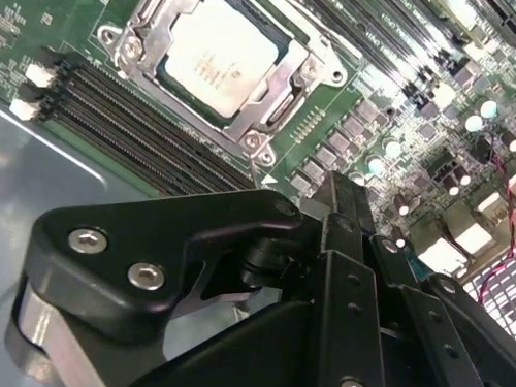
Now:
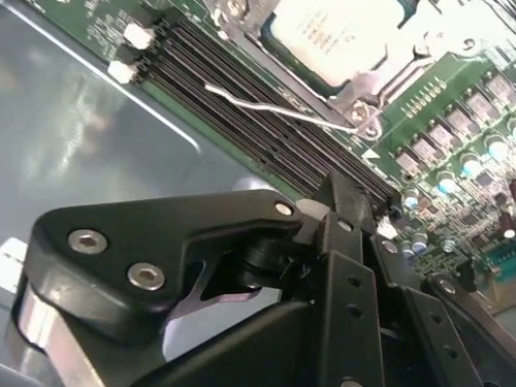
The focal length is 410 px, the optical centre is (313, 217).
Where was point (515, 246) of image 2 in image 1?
[409, 257]
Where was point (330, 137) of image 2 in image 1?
[230, 166]
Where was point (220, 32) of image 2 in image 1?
[120, 72]
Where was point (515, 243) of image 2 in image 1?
[409, 254]
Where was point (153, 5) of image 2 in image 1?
[55, 50]
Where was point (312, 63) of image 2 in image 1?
[205, 97]
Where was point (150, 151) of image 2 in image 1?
[52, 183]
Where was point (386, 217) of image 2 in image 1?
hidden
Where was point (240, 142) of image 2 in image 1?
[147, 176]
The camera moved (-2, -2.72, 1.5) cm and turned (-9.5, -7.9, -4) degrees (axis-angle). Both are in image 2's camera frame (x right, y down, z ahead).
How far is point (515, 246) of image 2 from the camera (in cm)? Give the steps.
Match in image 1: (409, 257)
Lens distortion: small
Without the rotation = (409, 257) rotated by (9.5, 7.9, 4) degrees = (470, 198)
Parallax in y = 198 - 246 = -48 px
Pixels from centre = 198 - 217 = -19 px
Depth = (focal length * move down - pixels from centre * move ahead) / parallax = (410 * (-2.72) - (-19) * 1.5) / (-48) = (-1115.2 - (-28.5)) / (-48) = -1086.7 / (-48) = 22.6 cm
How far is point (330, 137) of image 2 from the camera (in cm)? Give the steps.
Match in image 1: (230, 166)
Lens distortion: small
Without the rotation = (230, 166) rotated by (9.5, 7.9, 4) degrees = (292, 92)
Parallax in y = 92 - 137 = -45 px
Pixels from centre = 92 - 217 = -125 px
Depth = (focal length * move down - pixels from centre * move ahead) / parallax = (410 * (-2.72) - (-125) * 1.5) / (-45) = (-1115.2 - (-187.5)) / (-45) = -927.7 / (-45) = 20.6 cm
